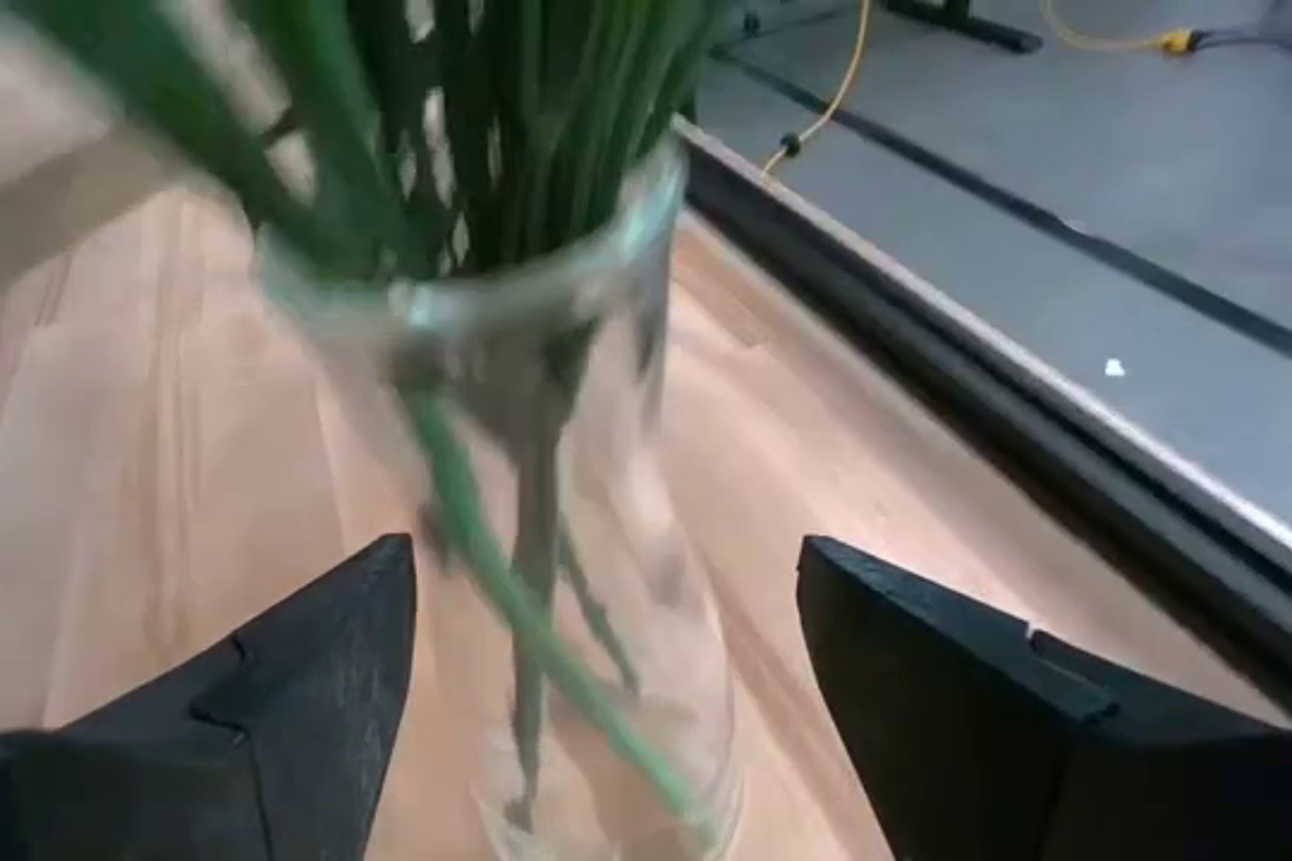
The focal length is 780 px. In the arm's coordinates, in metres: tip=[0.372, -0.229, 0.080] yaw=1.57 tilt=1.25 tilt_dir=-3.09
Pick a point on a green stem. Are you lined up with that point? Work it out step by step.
Green stem: at (630, 745)
Going straight down, the gripper lands at: (661, 814)
Gap right in the image ≈ -0.005 m
Gap up in the image ≈ 0.010 m
Image right, in the arm's axes = (cos(yaw), sin(yaw)) = (cos(1.57), sin(1.57)) = (0.001, 1.000)
Image up, in the arm's axes = (-sin(yaw), cos(yaw)) = (-1.000, 0.001)
Move = gap right · image right + gap up · image up = -0.005 · (0.001, 1.000) + 0.010 · (-1.000, 0.001) = (-0.010, -0.005) m
Goal = tip + move = (0.372, -0.229) + (-0.010, -0.005) = (0.362, -0.234) m
Distance to move = √((-0.010)² + (-0.005)²) = 0.011 m
Lined up (within 0.02 m)? 0.011 < 0.02, so yes
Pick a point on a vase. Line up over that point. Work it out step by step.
Vase: at (496, 369)
Going straight down, the gripper lands at: (661, 814)
Gap right in the image ≈ -0.011 m
Gap up in the image ≈ 0.003 m
Image right, in the arm's axes = (cos(yaw), sin(yaw)) = (cos(1.57), sin(1.57)) = (0.001, 1.000)
Image up, in the arm's axes = (-sin(yaw), cos(yaw)) = (-1.000, 0.001)
Move = gap right · image right + gap up · image up = -0.011 · (0.001, 1.000) + 0.003 · (-1.000, 0.001) = (-0.003, -0.011) m
Goal = tip + move = (0.372, -0.229) + (-0.003, -0.011) = (0.369, -0.240) m
Distance to move = √((-0.003)² + (-0.011)²) = 0.011 m
Lined up before moving (within 0.02 m)? 0.011 < 0.02, so yes
